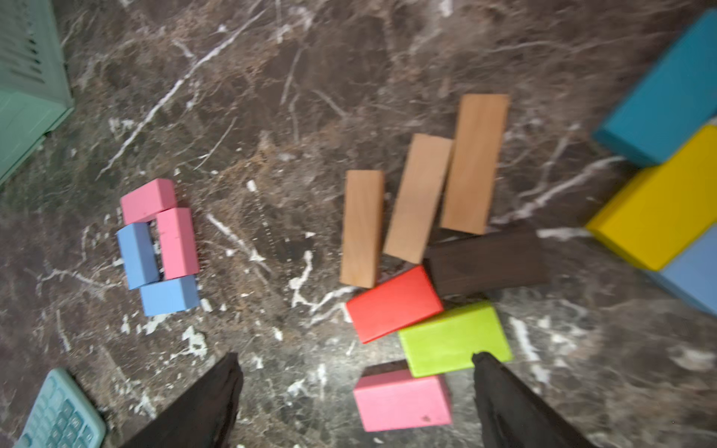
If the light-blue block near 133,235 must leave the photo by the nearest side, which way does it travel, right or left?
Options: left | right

left

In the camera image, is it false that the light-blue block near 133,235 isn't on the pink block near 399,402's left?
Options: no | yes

yes

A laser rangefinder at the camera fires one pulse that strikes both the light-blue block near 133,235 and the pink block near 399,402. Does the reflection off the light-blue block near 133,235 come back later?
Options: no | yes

yes

